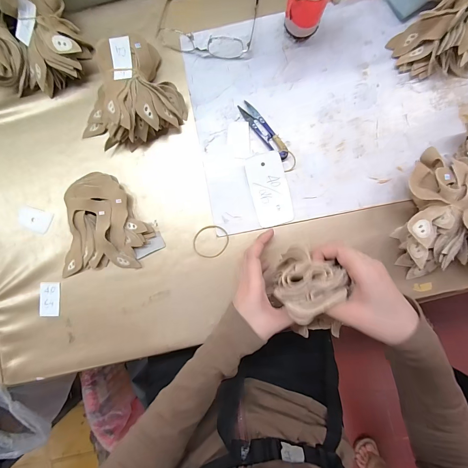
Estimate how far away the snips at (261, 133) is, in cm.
39.6
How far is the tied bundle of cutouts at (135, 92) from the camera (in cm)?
38.3
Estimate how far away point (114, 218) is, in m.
0.385
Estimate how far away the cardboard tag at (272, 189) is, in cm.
39.1
